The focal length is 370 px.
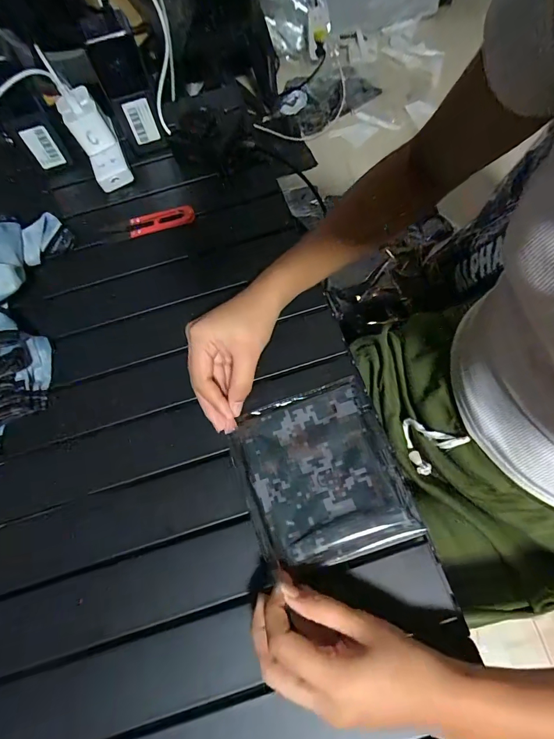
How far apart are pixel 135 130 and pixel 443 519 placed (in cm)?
57.5

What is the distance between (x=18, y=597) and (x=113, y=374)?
0.660 feet

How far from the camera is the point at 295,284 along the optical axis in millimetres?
350

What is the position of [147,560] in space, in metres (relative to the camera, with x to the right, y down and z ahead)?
(-0.108, 0.160, 0.312)

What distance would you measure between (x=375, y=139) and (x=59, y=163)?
92.0 cm

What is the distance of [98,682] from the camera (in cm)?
28.2

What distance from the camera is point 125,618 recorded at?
29.7 cm

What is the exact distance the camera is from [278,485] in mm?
311

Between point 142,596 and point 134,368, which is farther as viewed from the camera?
point 134,368

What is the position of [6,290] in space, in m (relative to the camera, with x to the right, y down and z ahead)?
(-0.285, -0.083, 0.393)

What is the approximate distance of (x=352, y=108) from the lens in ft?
3.642

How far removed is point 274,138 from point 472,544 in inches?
42.19

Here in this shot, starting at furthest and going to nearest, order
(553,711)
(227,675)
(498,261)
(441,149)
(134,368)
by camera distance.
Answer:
1. (498,261)
2. (134,368)
3. (441,149)
4. (227,675)
5. (553,711)

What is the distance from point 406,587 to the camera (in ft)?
0.958

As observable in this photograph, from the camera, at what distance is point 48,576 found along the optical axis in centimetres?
31.2

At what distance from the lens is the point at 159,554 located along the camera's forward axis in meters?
0.313

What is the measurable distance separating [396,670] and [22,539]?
314 millimetres

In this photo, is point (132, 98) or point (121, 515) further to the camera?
point (132, 98)

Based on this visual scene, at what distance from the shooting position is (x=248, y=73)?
1.184 metres

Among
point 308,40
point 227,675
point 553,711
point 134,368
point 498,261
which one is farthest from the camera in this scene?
point 308,40

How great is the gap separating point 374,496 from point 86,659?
25.7cm

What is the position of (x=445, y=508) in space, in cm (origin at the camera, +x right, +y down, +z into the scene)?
(16.4, 13.6, 36.3)

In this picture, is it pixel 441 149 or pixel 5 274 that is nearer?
pixel 441 149
